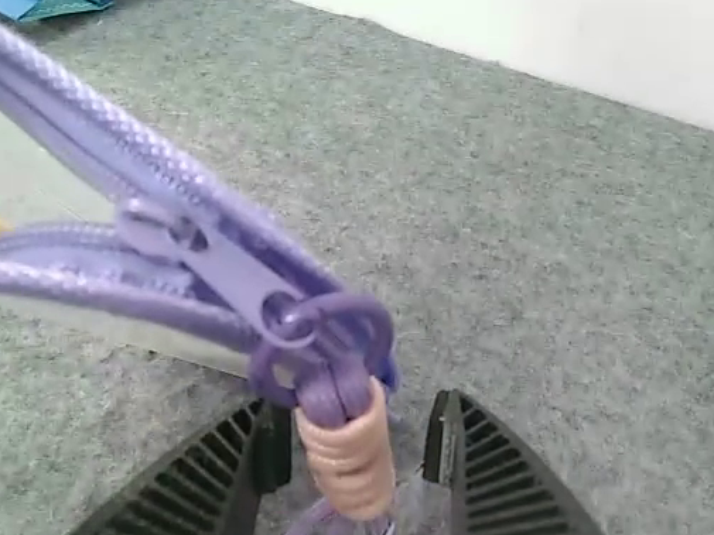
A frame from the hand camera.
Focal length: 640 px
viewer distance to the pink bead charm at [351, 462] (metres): 0.114
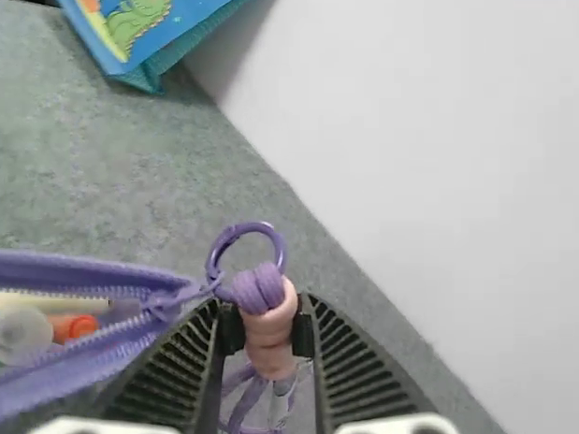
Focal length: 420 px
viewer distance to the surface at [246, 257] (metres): 0.435
